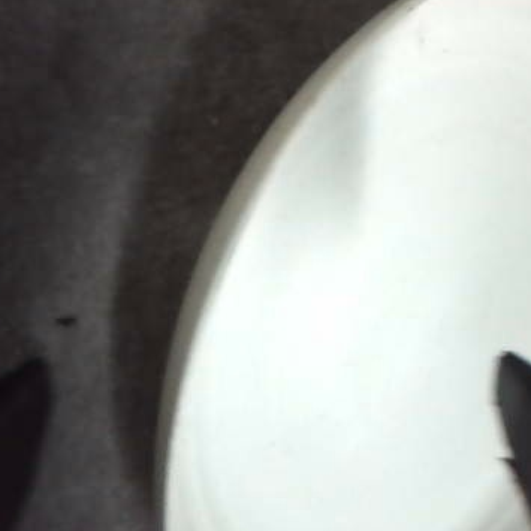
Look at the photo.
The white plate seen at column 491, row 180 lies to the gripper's right.
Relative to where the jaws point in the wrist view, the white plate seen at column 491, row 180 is 1.3cm up.
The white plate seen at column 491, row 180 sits 18.9cm from the camera.
